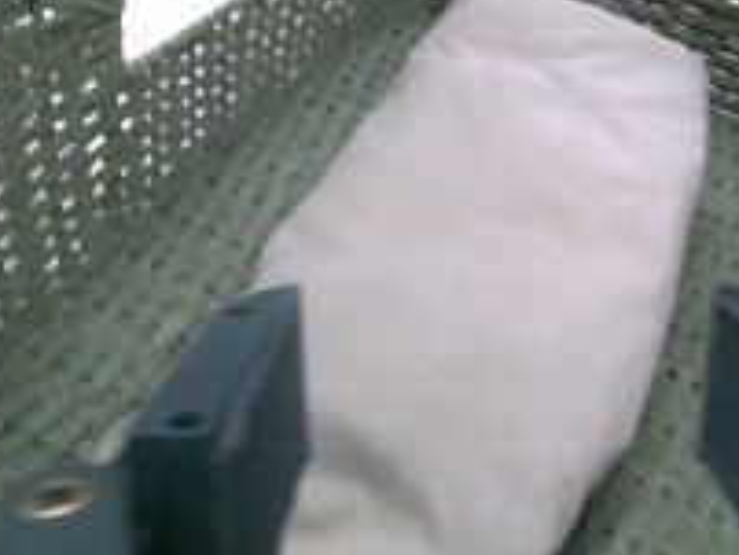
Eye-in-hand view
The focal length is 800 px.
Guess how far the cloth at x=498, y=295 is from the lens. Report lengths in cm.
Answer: 24.5 cm
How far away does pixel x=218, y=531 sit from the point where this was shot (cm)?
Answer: 7.5 cm
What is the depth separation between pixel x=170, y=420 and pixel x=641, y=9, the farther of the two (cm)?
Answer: 32.2 cm
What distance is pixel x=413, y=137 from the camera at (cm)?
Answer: 31.0 cm
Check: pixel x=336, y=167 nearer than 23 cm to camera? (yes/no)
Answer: No
